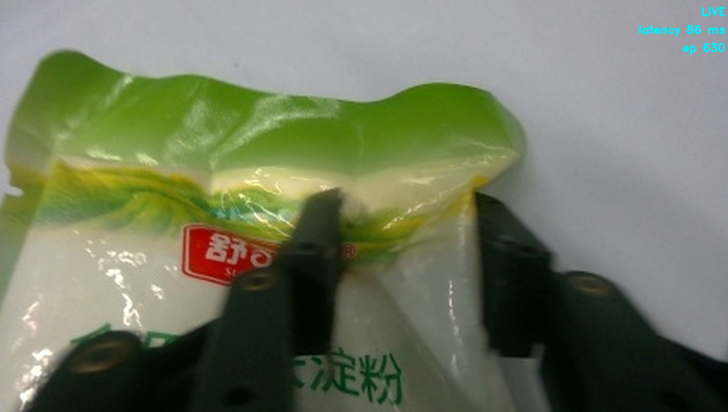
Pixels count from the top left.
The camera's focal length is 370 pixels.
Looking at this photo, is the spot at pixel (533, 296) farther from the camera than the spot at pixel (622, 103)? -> No
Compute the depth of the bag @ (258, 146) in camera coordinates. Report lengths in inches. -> About 4 inches
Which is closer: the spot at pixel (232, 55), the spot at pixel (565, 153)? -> The spot at pixel (565, 153)
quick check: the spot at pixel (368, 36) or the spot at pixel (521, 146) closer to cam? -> The spot at pixel (521, 146)
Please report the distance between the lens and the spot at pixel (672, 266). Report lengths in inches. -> About 4 inches
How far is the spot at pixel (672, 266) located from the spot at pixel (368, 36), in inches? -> About 5 inches
